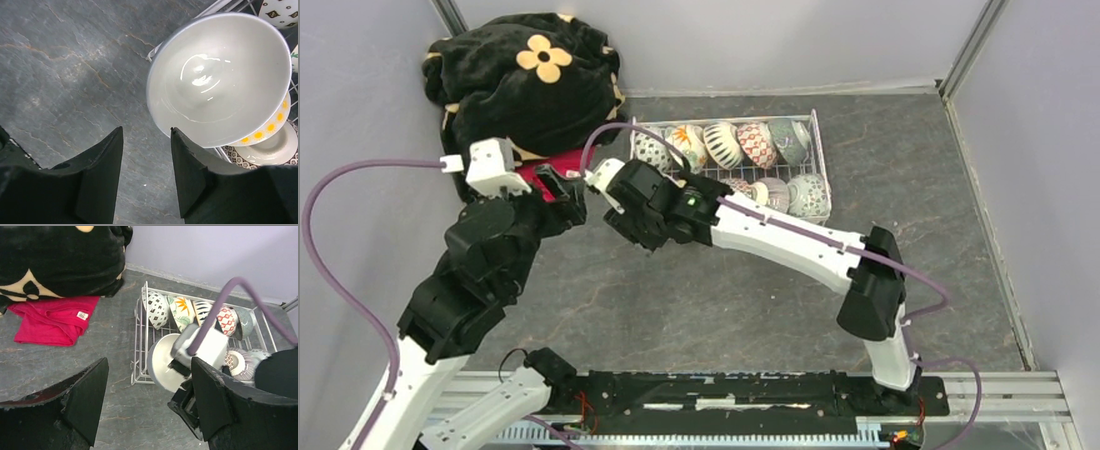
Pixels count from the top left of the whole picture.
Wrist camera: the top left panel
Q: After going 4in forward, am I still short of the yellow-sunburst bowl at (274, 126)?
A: no
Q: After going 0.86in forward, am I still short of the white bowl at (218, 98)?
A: yes
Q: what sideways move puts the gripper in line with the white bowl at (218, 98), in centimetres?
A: 7.3cm to the right
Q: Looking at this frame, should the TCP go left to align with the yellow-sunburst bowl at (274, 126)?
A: no
